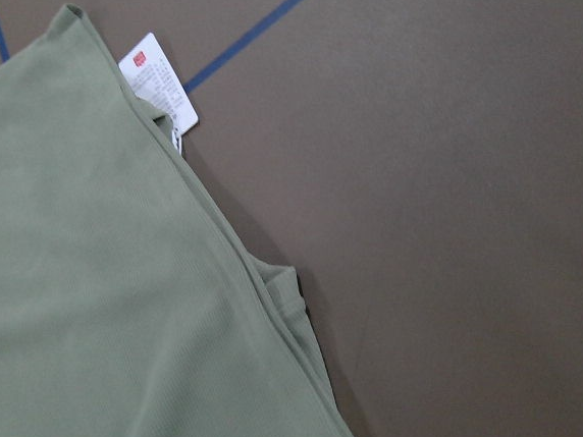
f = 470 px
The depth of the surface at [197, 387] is 0.279 m.
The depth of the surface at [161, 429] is 0.278 m.
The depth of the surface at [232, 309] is 0.282 m.
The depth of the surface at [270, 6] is 0.343 m.
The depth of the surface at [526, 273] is 0.231 m.
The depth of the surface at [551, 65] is 0.254 m.
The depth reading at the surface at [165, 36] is 0.378 m.
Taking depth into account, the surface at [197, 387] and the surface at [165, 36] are 0.270 m apart.
